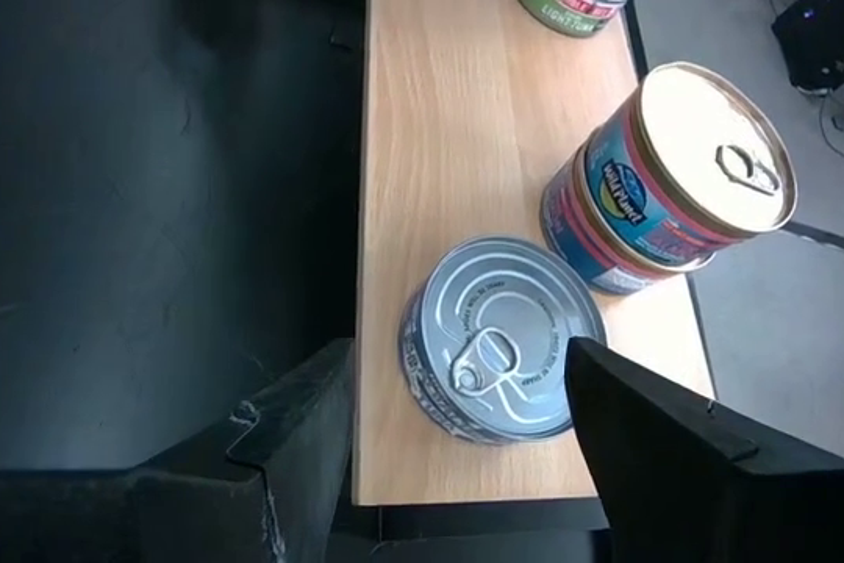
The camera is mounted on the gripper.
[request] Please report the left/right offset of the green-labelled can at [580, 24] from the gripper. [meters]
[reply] 0.093 to the right
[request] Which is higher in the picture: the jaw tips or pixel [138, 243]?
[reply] pixel [138, 243]
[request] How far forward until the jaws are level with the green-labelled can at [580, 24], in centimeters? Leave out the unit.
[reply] 28.1
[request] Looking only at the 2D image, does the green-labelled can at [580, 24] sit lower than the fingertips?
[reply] no
